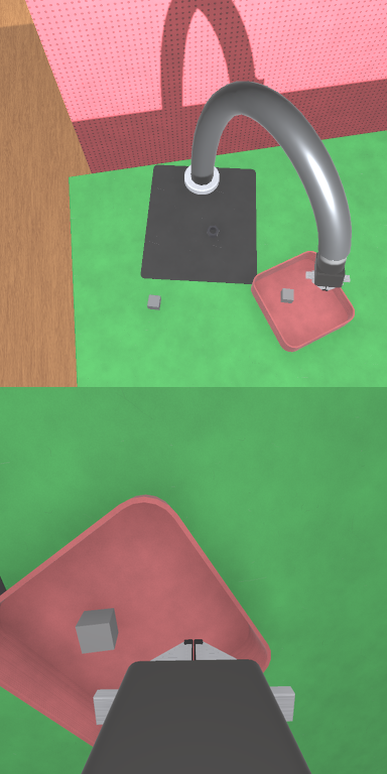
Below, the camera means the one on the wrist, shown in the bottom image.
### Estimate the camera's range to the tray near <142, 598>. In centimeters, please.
20.5

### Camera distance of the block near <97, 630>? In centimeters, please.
18.2

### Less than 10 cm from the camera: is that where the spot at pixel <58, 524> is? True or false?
False

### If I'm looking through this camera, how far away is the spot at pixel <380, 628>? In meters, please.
0.266

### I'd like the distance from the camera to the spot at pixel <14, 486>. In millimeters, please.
164

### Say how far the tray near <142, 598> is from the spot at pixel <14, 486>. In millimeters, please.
120

